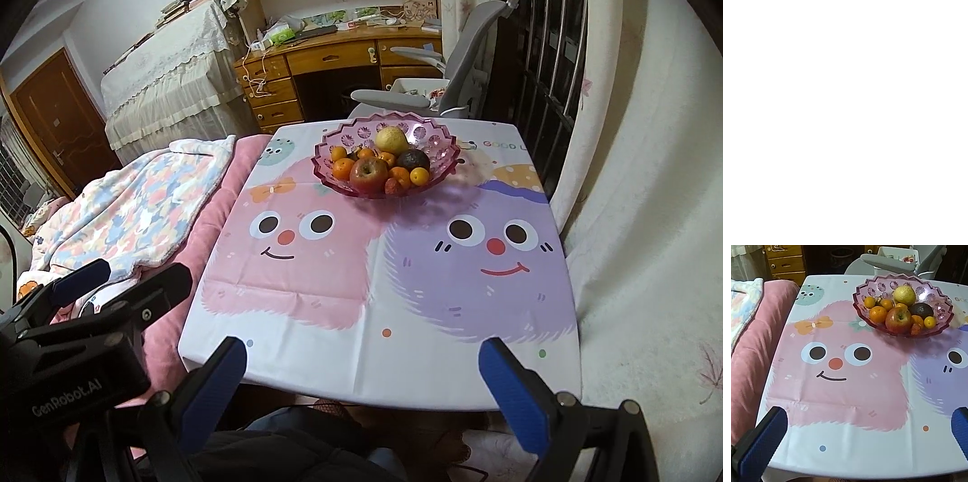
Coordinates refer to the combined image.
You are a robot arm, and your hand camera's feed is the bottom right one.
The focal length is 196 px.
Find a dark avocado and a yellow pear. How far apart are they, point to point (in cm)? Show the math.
Dark avocado: pixel (922, 309), depth ~ 50.2 cm
Yellow pear: pixel (904, 295), depth ~ 52.3 cm
Gap across the image ~ 6.4 cm
Depth gap = 52.3 - 50.2 = 2.1 cm
Distance = sqrt(gap across the image**2 + depth gap**2) = sqrt(6.4**2 + 2.1**2) = 6.7 cm
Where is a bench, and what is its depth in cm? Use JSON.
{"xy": [884, 443], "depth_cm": 35.6}
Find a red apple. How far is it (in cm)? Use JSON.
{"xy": [898, 319], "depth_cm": 44.7}
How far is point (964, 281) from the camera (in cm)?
100.2
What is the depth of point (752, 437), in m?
0.078
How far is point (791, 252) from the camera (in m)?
1.327
